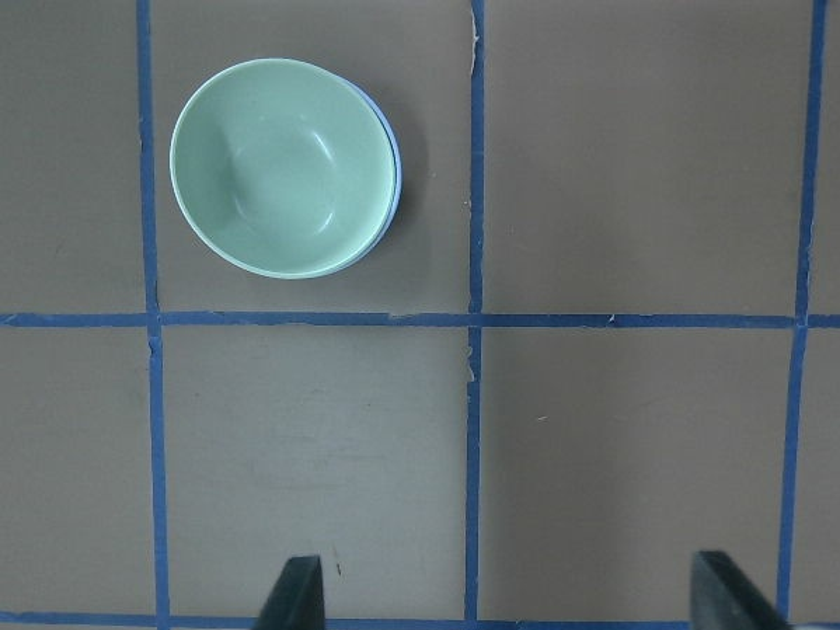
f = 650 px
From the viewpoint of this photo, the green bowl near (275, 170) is 46 cm away.
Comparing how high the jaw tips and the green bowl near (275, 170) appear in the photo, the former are lower.
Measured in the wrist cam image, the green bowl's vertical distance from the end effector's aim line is 14 cm up.
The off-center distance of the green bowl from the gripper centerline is 14 cm to the left.
